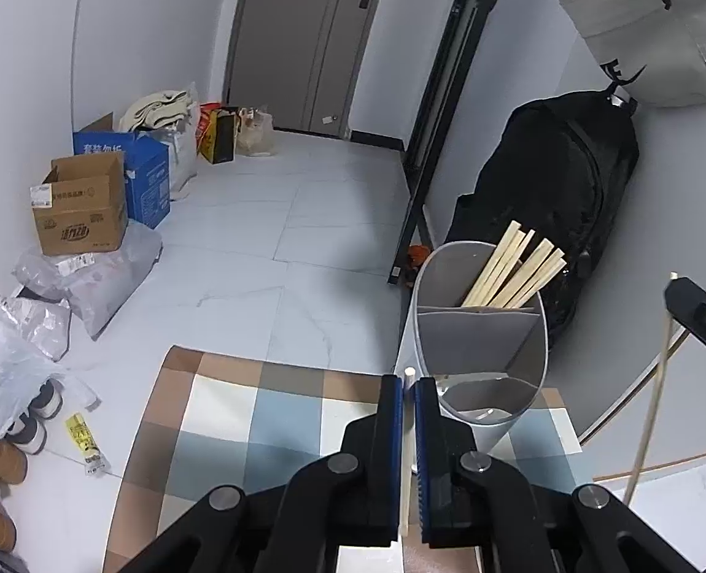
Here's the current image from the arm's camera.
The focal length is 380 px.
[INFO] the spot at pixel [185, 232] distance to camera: 123.7 centimeters
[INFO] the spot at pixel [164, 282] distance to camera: 102.7 centimeters
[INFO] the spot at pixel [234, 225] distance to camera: 132.5 centimeters
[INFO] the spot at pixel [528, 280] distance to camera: 27.3 centimeters
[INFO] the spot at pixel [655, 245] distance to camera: 35.4 centimeters
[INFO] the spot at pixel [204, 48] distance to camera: 175.7 centimeters
